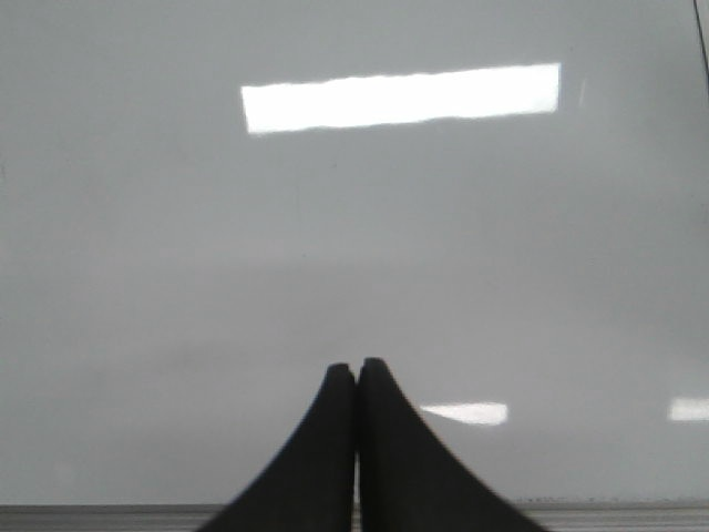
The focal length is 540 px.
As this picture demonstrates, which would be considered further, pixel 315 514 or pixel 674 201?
pixel 674 201

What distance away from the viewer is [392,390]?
0.322 ft

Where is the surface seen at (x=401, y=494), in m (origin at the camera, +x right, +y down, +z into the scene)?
(0.005, 0.030, 0.067)

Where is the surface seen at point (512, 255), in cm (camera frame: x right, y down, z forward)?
(6.4, 0.0, 22.6)

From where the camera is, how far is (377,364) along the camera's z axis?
113mm

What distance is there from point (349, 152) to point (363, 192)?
1.9 centimetres

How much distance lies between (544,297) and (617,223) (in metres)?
0.044

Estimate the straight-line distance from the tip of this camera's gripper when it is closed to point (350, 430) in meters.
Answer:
0.032

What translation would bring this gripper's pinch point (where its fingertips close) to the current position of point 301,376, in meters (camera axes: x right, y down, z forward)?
(-0.024, 0.017, 0.102)

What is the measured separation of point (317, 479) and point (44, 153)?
0.217m

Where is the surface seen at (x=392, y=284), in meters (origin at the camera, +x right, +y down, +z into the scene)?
(0.014, 0.012, 0.225)

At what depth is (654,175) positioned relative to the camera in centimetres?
23.1

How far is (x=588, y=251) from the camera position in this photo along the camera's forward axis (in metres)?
0.226

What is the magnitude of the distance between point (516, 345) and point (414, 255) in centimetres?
5.5

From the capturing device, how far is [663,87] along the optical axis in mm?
239

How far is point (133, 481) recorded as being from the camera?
21.1cm

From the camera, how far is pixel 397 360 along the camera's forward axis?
220 millimetres

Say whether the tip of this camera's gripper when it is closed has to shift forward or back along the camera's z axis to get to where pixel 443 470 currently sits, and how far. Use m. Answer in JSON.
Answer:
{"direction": "back", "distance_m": 0.043}

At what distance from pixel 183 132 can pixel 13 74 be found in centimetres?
7.8

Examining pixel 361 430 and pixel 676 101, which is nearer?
pixel 361 430

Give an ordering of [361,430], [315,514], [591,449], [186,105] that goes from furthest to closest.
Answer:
[186,105]
[591,449]
[361,430]
[315,514]

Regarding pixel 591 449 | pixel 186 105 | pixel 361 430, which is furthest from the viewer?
pixel 186 105

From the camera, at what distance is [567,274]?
0.737 feet

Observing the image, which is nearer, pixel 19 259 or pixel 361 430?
pixel 361 430

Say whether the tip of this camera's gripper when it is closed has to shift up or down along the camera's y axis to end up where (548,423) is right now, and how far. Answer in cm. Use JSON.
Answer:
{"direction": "down", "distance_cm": 3.5}

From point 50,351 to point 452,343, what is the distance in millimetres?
162

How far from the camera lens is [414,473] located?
7.3 centimetres
